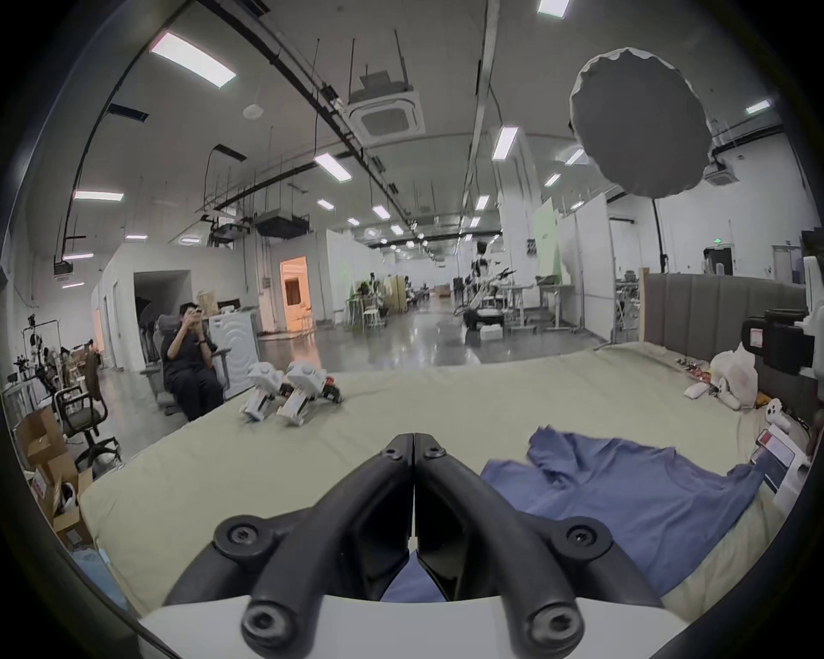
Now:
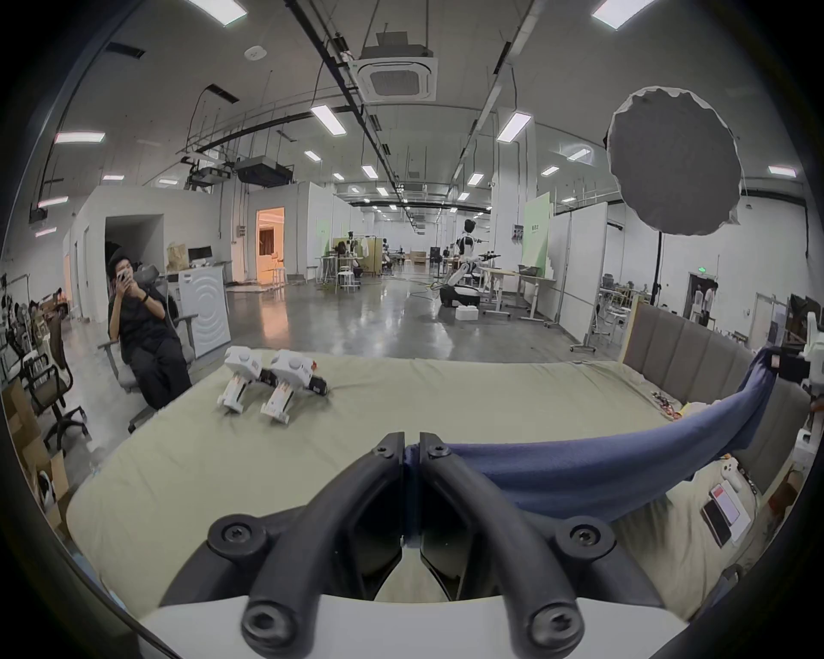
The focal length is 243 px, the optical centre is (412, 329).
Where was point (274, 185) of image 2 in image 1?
[293, 236]
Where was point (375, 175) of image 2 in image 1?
[387, 215]
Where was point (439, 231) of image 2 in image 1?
[459, 261]
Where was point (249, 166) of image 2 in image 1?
[267, 220]
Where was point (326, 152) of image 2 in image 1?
[337, 198]
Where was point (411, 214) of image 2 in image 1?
[429, 249]
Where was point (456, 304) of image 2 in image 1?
[480, 326]
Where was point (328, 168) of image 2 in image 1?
[342, 214]
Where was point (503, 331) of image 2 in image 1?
[530, 345]
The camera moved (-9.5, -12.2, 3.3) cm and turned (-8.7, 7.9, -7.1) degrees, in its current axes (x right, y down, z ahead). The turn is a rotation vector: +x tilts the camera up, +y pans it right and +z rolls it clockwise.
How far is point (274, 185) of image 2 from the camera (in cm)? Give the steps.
Same point in image 1: (293, 236)
Lens distortion: too large to triangulate
Depth by eye ≈ 546.5 cm
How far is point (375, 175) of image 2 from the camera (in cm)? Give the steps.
Same point in image 1: (387, 215)
Lens distortion: too large to triangulate
Depth by eye ≈ 633.9 cm
